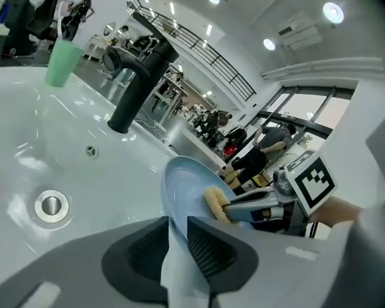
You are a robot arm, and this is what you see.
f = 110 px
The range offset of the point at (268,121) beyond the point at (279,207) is 3.6 m.
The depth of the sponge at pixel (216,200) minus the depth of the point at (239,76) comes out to -4.3 m.
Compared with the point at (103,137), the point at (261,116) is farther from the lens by 4.1 m.
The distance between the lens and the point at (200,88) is 4.9 m.
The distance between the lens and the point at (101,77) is 1.8 m.
